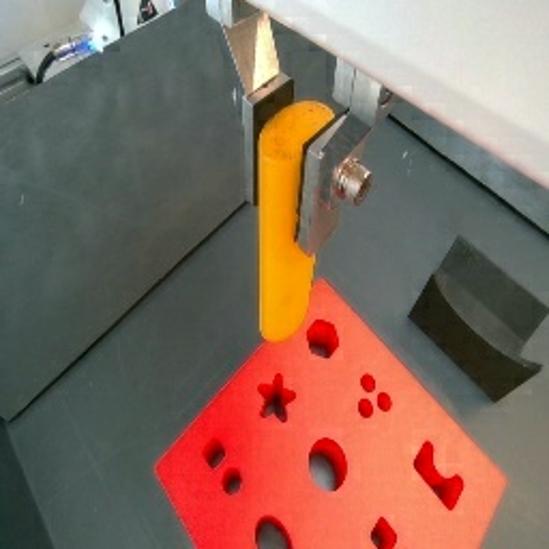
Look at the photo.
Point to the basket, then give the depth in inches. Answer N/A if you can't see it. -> N/A
